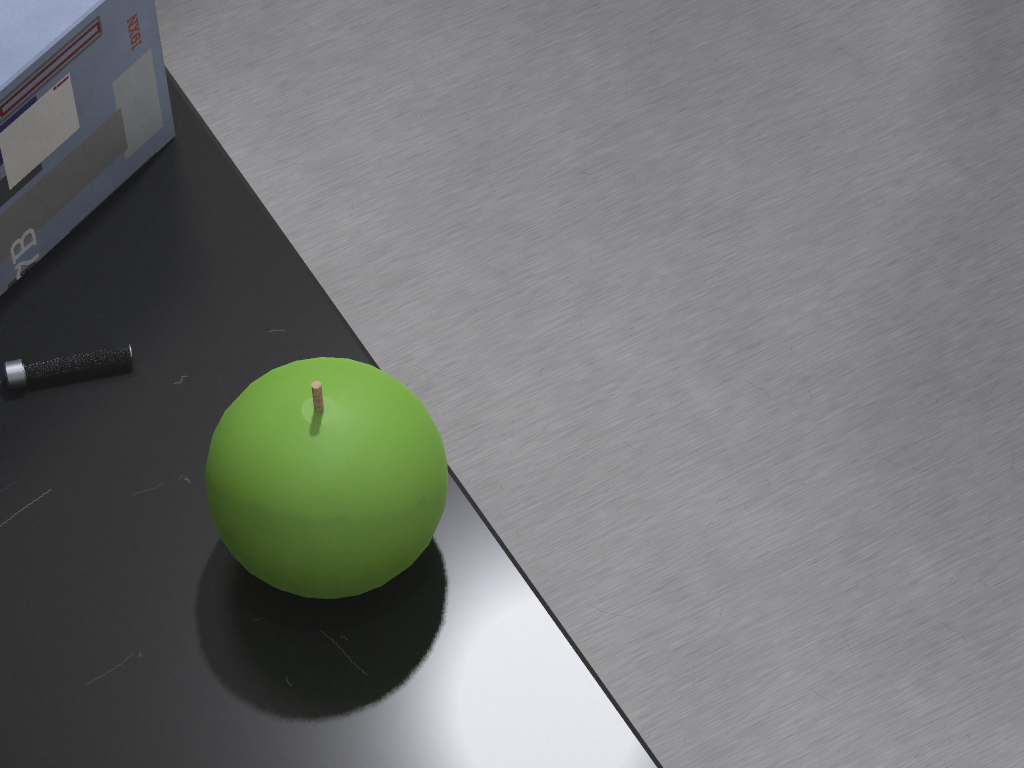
### nearer the camera? the spot at (x=98, y=97) or the spot at (x=286, y=155)
the spot at (x=98, y=97)

### From this vantage point, how far off is the spot at (x=710, y=623)? Report lengths in meters.
1.8 m

### Which is at a greater distance from the camera, the spot at (x=258, y=350) or the spot at (x=518, y=467)?
the spot at (x=518, y=467)

### camera to the spot at (x=764, y=765) distance pls
Report lengths in meters.
1.8 m

### What's the range from the camera to the spot at (x=192, y=69)? Report lengths in meters.
2.1 m

